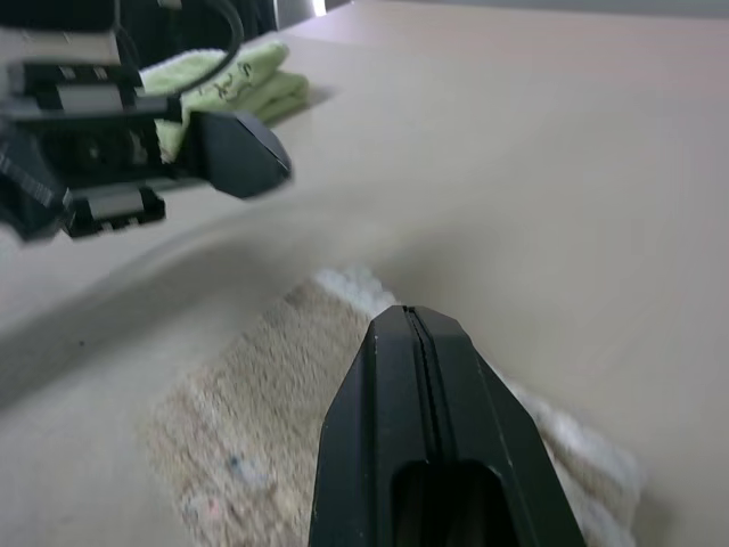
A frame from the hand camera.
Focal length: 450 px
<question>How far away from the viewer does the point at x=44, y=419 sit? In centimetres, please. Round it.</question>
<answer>~21 centimetres.</answer>
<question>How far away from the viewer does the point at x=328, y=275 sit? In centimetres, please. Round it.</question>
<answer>~23 centimetres.</answer>
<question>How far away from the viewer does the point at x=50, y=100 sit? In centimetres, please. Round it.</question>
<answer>~15 centimetres.</answer>
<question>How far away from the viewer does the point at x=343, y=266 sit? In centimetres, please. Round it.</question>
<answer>~25 centimetres.</answer>
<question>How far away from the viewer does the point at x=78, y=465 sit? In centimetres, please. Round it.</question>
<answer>~19 centimetres.</answer>
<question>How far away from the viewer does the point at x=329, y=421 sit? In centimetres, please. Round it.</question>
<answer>~7 centimetres.</answer>
